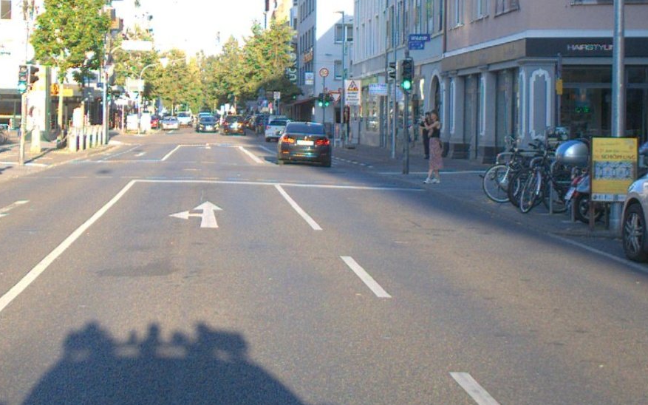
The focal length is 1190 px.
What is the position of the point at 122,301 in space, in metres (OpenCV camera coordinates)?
(-1.64, 0.77, 9.70)

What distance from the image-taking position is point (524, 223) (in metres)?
17.6

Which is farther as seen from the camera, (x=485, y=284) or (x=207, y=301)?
(x=485, y=284)

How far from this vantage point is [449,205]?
67.2ft

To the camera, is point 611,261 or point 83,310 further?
point 611,261

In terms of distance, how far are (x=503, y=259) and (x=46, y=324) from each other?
19.9 feet

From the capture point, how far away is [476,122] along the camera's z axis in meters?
43.8

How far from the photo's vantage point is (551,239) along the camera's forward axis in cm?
1525

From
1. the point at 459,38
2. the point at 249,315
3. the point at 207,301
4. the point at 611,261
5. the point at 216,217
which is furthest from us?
the point at 459,38

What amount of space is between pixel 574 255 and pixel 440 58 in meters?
36.2

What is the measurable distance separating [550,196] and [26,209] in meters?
8.60

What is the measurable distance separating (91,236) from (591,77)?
29.5m

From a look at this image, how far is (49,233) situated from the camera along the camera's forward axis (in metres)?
14.8

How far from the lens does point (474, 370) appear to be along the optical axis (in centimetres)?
741

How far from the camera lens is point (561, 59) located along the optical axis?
3381 cm

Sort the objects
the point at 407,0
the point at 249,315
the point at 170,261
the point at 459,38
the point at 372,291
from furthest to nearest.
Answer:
the point at 407,0, the point at 459,38, the point at 170,261, the point at 372,291, the point at 249,315

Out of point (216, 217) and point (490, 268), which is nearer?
point (490, 268)

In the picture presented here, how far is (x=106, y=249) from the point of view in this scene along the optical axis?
1331cm

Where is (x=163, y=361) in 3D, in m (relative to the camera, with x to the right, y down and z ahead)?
(-0.97, 0.91, 7.21)

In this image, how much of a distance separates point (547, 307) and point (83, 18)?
43989 mm

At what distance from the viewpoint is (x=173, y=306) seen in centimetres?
935

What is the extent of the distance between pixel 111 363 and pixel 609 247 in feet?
28.4

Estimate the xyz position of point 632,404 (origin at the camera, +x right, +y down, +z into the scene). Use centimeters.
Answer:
(166, 104, 672)
